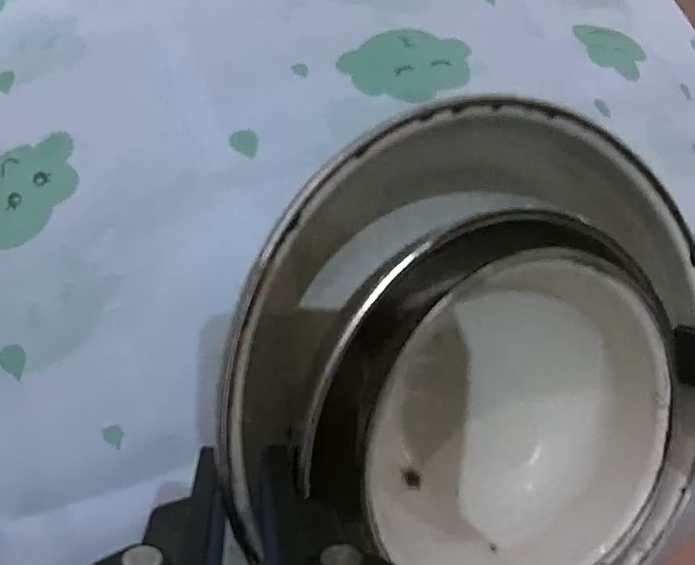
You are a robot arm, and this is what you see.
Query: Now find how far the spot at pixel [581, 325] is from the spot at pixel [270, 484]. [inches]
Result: 4.3 inches
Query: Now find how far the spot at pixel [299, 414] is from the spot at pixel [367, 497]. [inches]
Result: 1.1 inches
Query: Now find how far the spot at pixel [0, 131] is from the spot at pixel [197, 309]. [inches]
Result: 4.9 inches
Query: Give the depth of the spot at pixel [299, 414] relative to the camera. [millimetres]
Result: 111 millimetres
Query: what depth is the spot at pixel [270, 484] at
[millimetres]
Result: 98 millimetres
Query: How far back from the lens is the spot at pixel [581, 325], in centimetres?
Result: 14.7 centimetres
